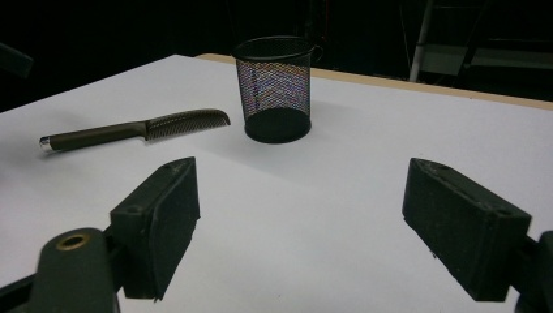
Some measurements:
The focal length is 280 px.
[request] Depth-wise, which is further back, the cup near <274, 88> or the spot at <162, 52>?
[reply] Farther: the spot at <162, 52>
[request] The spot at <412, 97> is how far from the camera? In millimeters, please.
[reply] Its depth is about 401 millimeters.
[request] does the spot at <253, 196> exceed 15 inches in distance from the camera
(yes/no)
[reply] no
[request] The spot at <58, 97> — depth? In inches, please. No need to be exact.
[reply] About 19 inches from the camera.
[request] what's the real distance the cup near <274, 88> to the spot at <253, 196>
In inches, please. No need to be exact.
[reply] Straight line: 4 inches.
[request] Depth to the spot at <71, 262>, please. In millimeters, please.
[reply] It's about 54 millimeters away.
